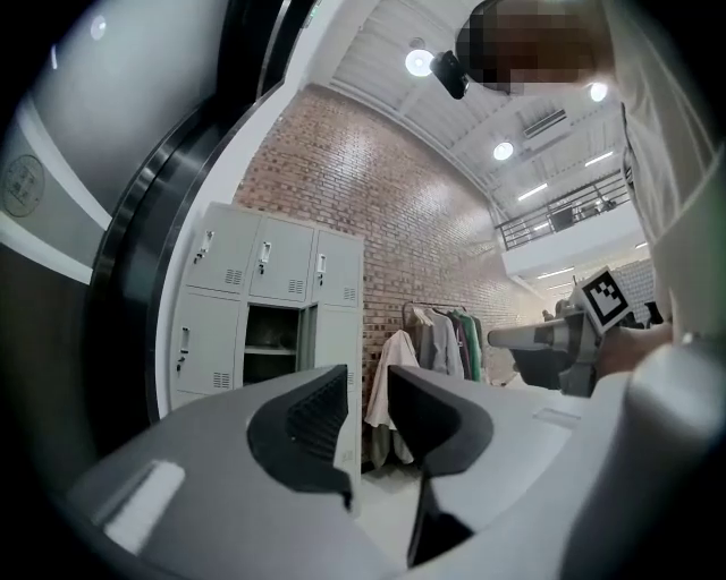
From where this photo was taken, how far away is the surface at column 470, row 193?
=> 2.731 meters
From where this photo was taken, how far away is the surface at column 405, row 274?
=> 1.507 meters
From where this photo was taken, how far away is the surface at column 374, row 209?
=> 1.518 meters
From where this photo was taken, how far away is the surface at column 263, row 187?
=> 1.085 meters
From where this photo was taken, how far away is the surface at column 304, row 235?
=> 0.801 meters
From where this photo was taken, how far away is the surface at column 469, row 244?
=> 2.220 meters
